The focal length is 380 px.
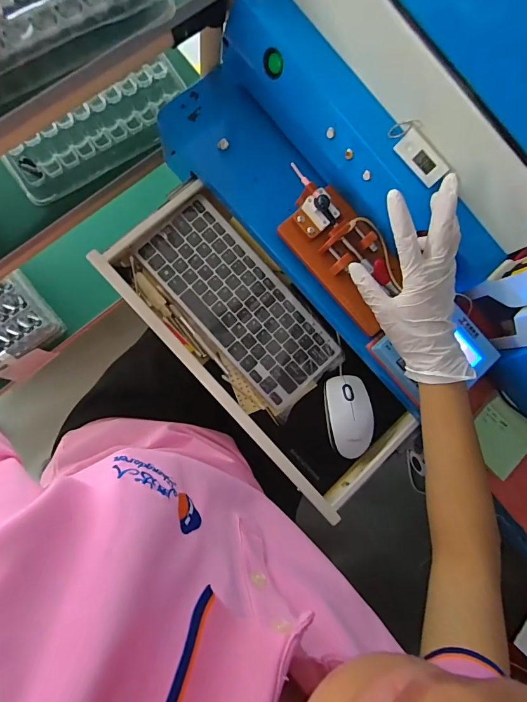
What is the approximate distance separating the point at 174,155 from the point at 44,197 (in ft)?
0.601

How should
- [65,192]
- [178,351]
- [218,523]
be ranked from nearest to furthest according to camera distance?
1. [218,523]
2. [178,351]
3. [65,192]

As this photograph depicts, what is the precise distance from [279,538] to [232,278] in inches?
12.36

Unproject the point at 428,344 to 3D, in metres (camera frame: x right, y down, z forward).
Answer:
(0.164, -0.007, 0.376)

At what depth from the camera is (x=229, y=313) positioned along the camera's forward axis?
494 mm

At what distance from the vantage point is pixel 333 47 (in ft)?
1.300

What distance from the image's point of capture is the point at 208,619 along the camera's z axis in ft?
0.503

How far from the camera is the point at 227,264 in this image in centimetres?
49.6

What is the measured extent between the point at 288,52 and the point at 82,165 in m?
0.289

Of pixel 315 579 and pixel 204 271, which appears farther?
pixel 204 271

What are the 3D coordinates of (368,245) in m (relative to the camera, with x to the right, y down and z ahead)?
(0.119, -0.119, 0.429)

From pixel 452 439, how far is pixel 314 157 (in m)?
0.344

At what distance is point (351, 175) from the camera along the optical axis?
42.0 cm

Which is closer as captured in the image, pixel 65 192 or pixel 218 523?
pixel 218 523

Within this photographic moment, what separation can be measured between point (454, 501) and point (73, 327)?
0.863 m

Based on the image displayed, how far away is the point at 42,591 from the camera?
5.43 inches

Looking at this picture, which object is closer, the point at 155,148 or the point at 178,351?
the point at 178,351

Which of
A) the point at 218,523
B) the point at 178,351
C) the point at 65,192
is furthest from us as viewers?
the point at 65,192

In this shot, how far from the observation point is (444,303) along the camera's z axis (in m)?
0.373

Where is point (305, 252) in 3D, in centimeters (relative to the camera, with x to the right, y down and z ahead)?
(4.8, -11.4, 43.7)

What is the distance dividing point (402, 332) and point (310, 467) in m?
0.225

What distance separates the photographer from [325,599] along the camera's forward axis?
0.889 ft

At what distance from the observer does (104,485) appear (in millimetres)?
207
